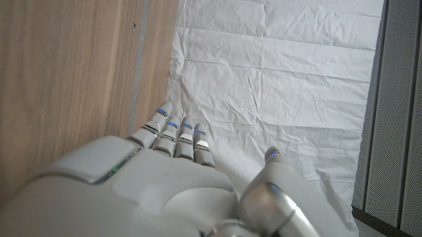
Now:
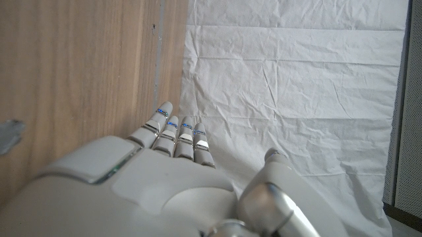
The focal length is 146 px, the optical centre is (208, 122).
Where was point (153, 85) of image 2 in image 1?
[131, 84]
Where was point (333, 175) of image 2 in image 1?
[309, 180]
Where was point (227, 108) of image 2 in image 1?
[212, 112]
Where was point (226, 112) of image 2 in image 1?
[210, 116]
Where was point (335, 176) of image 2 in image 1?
[310, 181]
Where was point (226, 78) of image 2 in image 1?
[212, 81]
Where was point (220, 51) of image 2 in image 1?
[207, 55]
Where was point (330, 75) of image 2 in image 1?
[309, 86]
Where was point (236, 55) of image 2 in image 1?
[223, 60]
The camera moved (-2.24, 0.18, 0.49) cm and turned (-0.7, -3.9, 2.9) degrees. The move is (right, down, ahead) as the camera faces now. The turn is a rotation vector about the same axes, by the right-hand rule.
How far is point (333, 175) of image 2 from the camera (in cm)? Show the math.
Same point in image 1: (309, 180)
Lens distortion: small
With the camera's turn undone = (309, 180) rotated by (0.7, 3.9, -2.9) degrees = (327, 175)
Disparity in x = 327 - 333 = -6 px, too small to triangulate
Estimated depth ≈ 56.9 cm
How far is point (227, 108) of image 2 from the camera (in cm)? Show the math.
Same point in image 1: (212, 112)
Lens distortion: small
With the camera's turn undone = (212, 112) rotated by (0.7, 3.9, -2.9) degrees = (221, 110)
Disparity in x = 221 - 227 = -6 px, too small to triangulate
Estimated depth ≈ 52.6 cm
